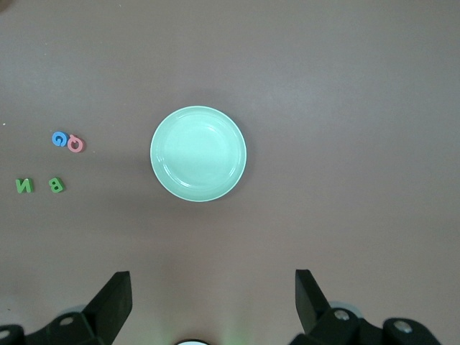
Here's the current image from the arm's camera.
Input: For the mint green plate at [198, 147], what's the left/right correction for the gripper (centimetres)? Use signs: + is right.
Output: -5.5
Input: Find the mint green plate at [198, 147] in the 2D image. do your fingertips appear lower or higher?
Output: lower
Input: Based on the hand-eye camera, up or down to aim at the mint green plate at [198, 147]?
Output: up
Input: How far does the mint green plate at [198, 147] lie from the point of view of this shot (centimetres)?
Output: 59.2
